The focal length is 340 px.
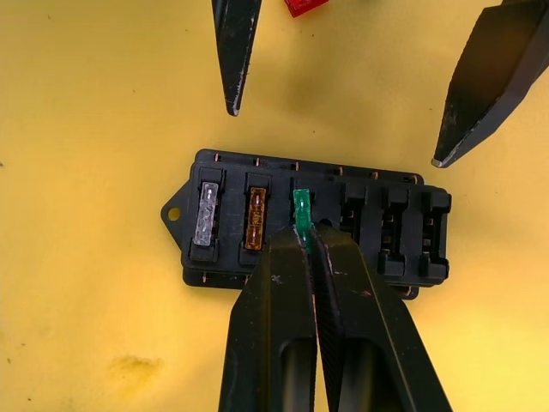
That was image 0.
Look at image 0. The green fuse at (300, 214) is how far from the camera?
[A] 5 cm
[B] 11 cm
B
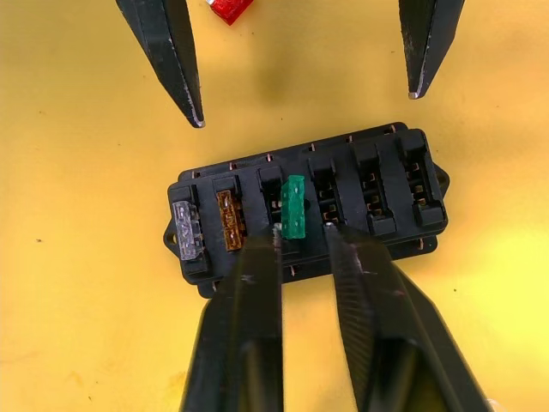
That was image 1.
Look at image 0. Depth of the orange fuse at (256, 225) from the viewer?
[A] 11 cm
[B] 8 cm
A
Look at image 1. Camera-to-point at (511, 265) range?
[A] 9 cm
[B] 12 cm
B
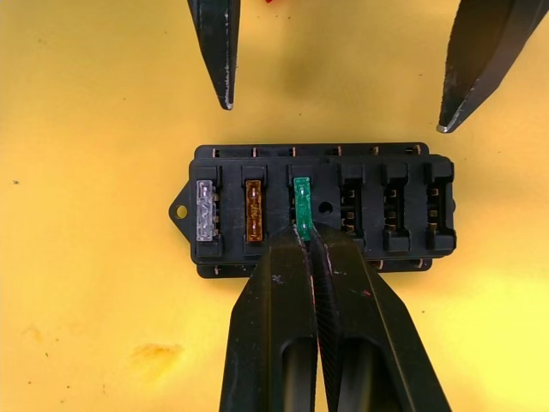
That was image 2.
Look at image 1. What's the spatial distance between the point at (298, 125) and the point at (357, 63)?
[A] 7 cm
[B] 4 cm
B
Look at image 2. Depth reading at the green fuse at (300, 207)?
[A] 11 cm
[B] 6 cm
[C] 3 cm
A
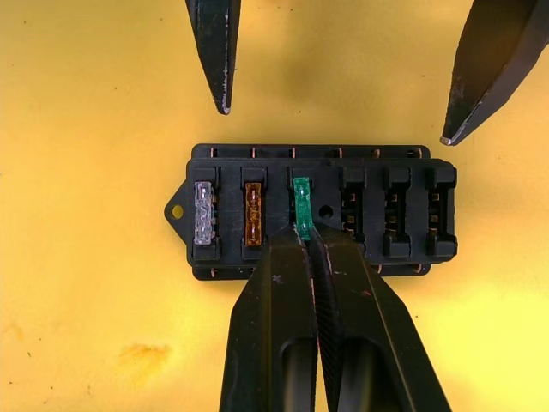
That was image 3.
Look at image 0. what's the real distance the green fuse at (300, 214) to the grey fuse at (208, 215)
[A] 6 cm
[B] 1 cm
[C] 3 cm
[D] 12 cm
C
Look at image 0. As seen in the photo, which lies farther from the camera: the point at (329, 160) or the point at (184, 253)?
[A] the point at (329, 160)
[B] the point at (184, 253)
A
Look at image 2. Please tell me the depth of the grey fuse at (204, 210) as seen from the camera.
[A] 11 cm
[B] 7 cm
A
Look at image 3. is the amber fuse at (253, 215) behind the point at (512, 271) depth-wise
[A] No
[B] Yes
A
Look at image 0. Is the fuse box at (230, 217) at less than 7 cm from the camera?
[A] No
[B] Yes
A
